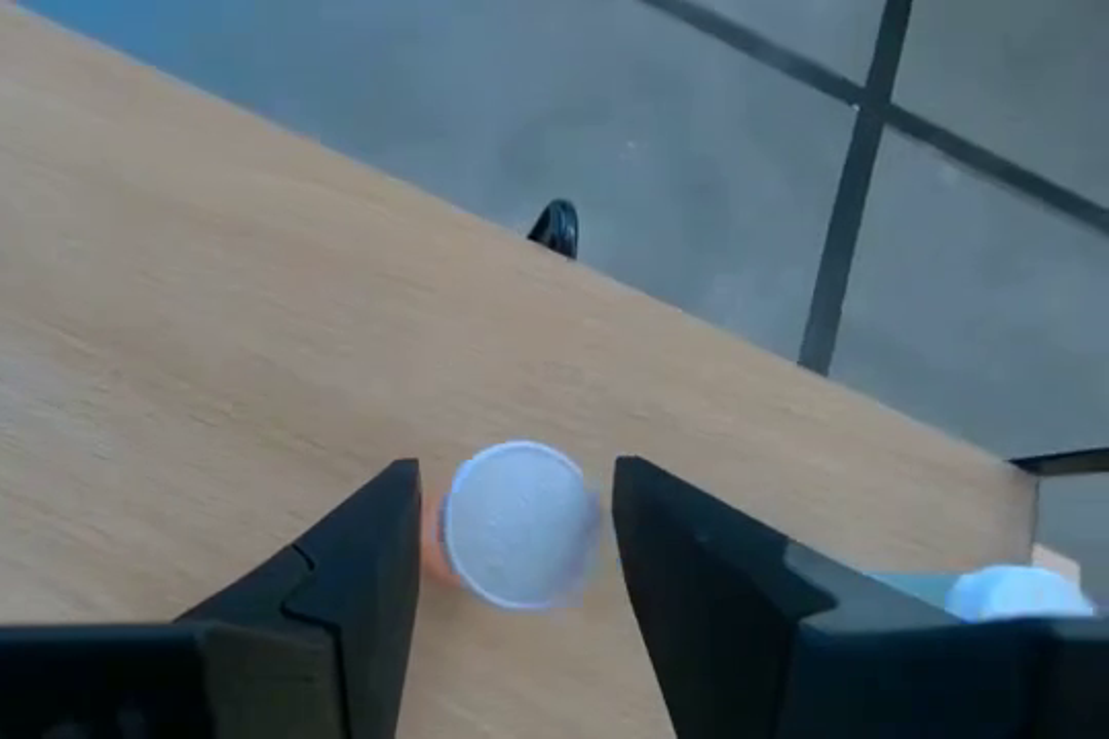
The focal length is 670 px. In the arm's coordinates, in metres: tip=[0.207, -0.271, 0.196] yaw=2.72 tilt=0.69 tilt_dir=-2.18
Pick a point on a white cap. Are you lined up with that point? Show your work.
White cap: pixel (514, 522)
Going straight down, the gripper lands at: (529, 483)
Error right in the picture ≈ -0.004 m
Error up in the picture ≈ -0.006 m
Picture right, in the arm's axes = (cos(yaw), sin(yaw)) = (cos(2.72), sin(2.72)) = (-0.912, 0.409)
Picture up, in the arm's axes = (-sin(yaw), cos(yaw)) = (-0.409, -0.912)
Move = error right × picture right + error up × picture up = -0.004 × (-0.912, 0.409) + (-0.006) × (-0.409, -0.912) = (0.006, 0.004) m
New position = tip + move = (0.207, -0.271) + (0.006, 0.004) = (0.213, -0.267) m
Distance to move = √(0.006² + 0.004²) = 0.007 m
Lined up (within 0.02 m)? 0.007 < 0.02, so yes
